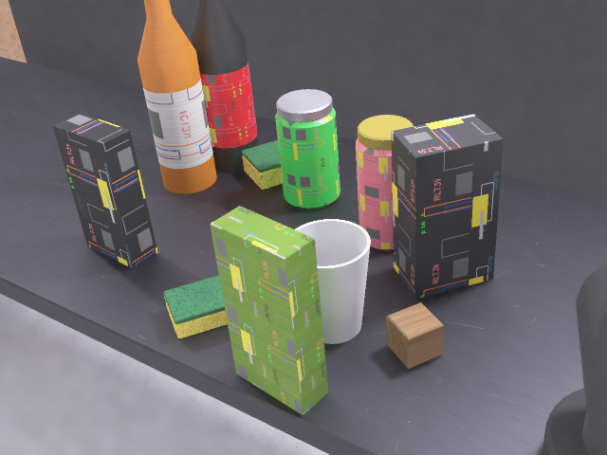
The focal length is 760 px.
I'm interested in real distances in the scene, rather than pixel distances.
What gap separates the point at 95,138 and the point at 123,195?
7.4 cm

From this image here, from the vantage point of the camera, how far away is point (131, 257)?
2.952 ft

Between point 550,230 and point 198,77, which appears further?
point 198,77

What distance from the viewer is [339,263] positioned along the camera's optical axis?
0.789 metres

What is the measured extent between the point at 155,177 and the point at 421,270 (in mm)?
467

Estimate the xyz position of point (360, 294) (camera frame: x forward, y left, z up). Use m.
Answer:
(0.746, -0.057, -0.066)

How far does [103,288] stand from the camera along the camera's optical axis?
0.882m

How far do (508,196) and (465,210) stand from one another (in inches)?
8.97

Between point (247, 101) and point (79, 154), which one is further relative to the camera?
point (247, 101)

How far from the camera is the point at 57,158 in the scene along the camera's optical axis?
1.173 meters

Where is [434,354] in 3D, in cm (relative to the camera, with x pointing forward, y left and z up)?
(73.8, -12.9, -12.5)

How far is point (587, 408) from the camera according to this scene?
0.513m

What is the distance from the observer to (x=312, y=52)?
4.572ft

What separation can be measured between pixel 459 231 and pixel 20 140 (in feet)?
2.576

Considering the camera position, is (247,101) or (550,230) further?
(247,101)

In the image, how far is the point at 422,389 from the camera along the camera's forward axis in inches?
27.89

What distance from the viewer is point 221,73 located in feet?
3.306
